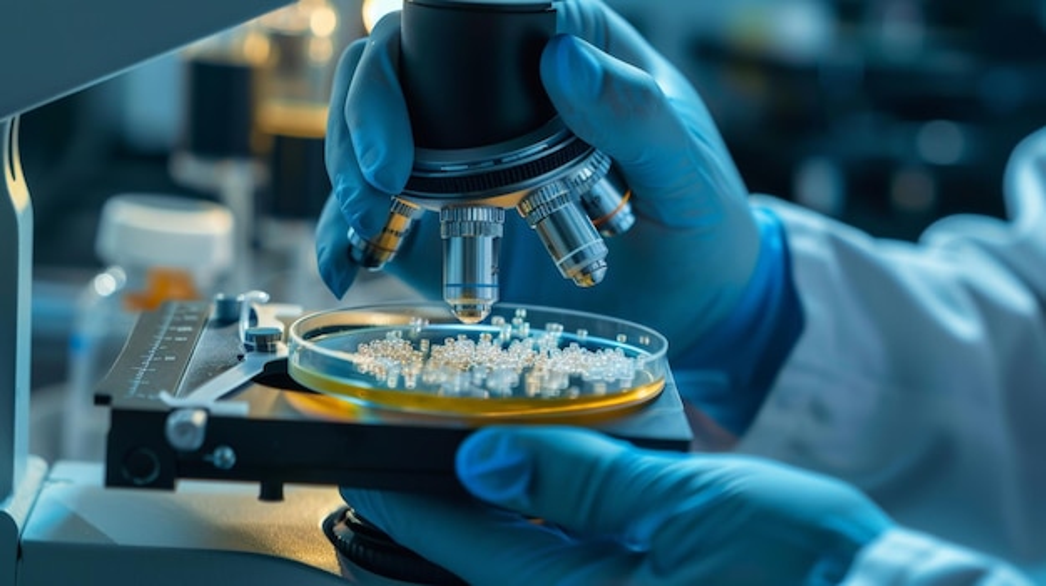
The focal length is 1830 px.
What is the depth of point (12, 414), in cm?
45.2
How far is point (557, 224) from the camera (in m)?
0.42
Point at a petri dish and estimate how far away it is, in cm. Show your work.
Pixel: (478, 363)
Endpoints: (291, 353), (665, 369)
Apparent size = sqrt((665 - 291)**2 + (369 - 353)**2) = 374 px
True size ~ 9.0 cm
Distance = focal length * true size / apparent size = 1830 * 9.0 / 374 = 44.0 cm
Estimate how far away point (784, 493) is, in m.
0.40
